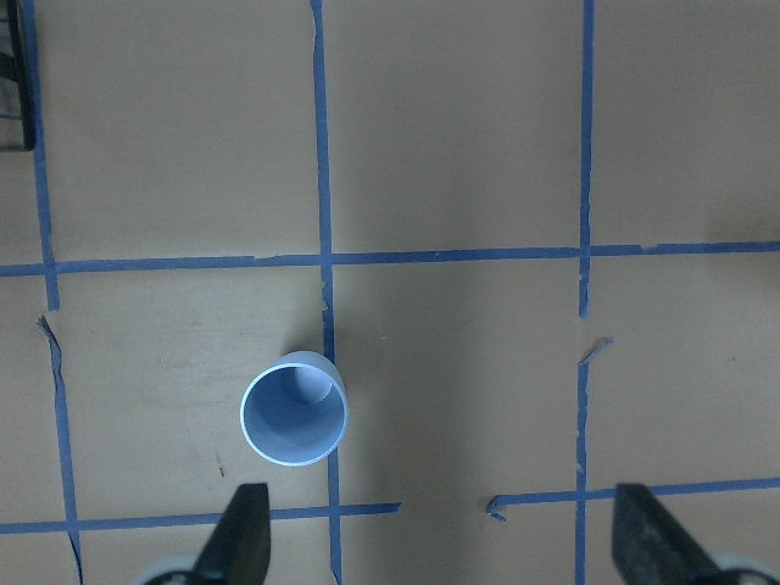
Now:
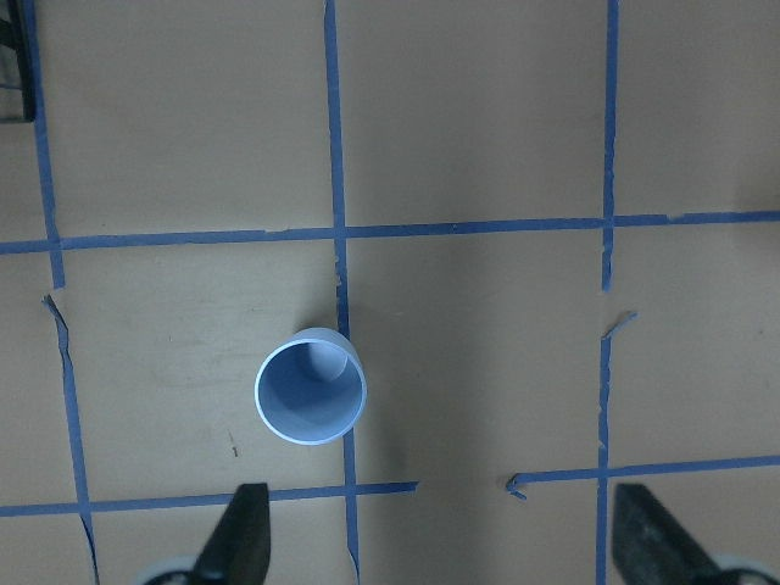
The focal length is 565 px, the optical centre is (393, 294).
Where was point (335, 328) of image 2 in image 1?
[321, 352]
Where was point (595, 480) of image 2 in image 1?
[573, 503]
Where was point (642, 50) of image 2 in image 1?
[617, 89]
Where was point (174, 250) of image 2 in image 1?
[166, 275]
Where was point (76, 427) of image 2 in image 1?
[66, 446]
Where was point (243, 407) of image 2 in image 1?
[229, 428]
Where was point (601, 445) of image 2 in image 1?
[579, 468]
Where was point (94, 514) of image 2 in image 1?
[82, 533]
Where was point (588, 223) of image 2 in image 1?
[565, 252]
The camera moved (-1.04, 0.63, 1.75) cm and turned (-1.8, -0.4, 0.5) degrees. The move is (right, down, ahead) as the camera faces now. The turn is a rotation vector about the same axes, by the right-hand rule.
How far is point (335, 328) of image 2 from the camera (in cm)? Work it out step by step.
In image 1: (321, 352)
Lens distortion: small
Corrected for the turn = (321, 352) rotated by (1.8, 0.4, -0.5) degrees = (326, 335)
Disparity in x = 326 - 335 = -9 px, too small to triangulate
Depth by eye ≈ 50.2 cm
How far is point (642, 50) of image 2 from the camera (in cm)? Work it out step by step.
In image 1: (617, 89)
Lens distortion: small
Corrected for the turn = (617, 89) rotated by (1.8, 0.4, -0.5) degrees = (622, 66)
Disparity in x = 622 - 642 = -20 px
Pixels from centre = 622 - 393 = 229 px
Depth = (focal length * move right - pixels from centre * move ahead) / disparity = (565 * (-1.04) - 229 * 1.75) / (-20) = (-587.6 - 400.75) / (-20) = -988.35 / (-20) = 49.4 cm
